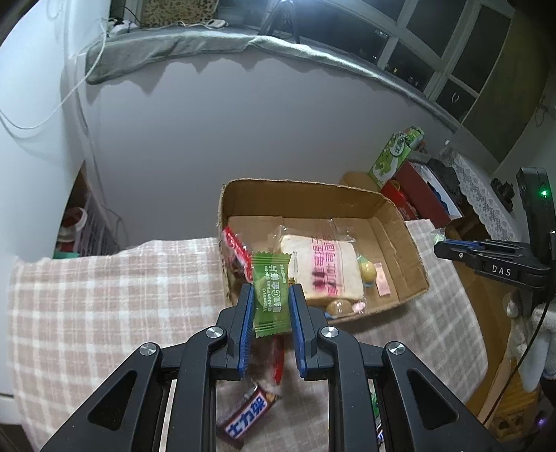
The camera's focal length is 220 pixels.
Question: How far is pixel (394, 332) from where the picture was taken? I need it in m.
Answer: Approximately 0.252 metres.

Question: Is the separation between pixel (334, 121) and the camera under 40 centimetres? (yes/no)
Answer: No

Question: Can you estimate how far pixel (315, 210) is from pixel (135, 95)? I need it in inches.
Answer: Roughly 20.0 inches in a straight line.

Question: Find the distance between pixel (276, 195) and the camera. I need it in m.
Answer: That's 0.279 metres.

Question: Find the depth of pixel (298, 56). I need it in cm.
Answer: It's 44.2 centimetres away.

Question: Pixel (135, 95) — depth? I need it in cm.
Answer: It's 38.6 centimetres away.

